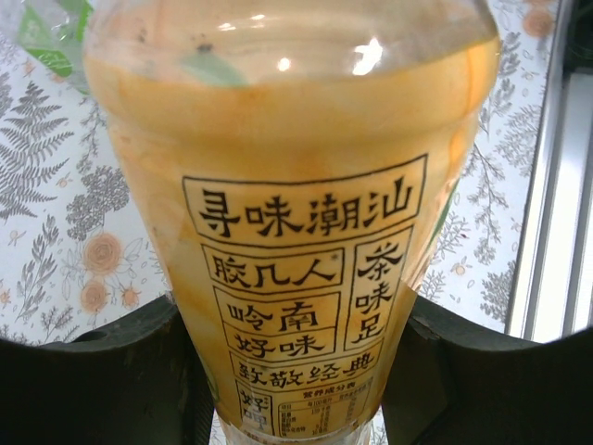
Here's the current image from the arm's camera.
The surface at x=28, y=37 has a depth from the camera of 11.3 in.
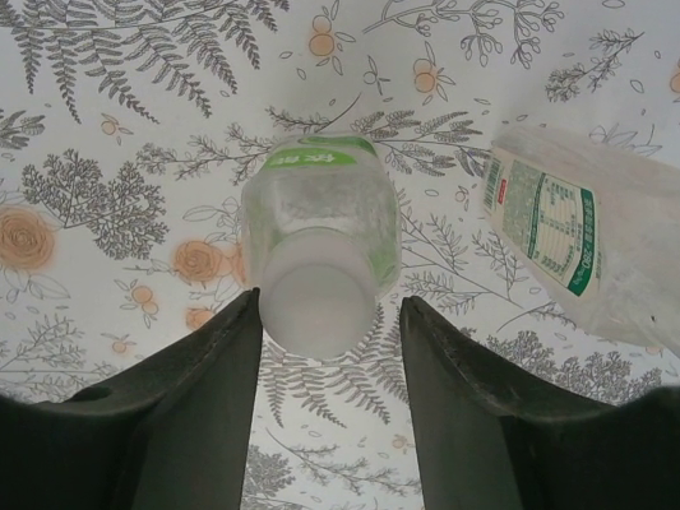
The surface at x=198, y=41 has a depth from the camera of 10.1 in.
